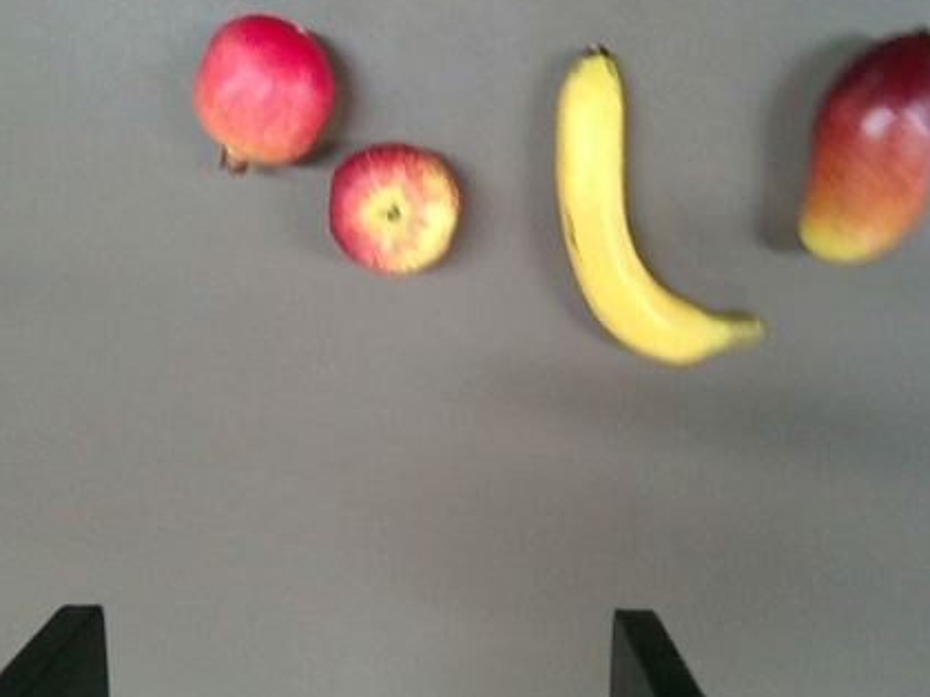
Question: Would pulling the banana toward the apple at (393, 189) mean dragging it to the right in the image?
Answer: No

Question: To crop this photo so the apple is cut out but the banana stays in, which side should be trimmed: right or left?
Answer: Left

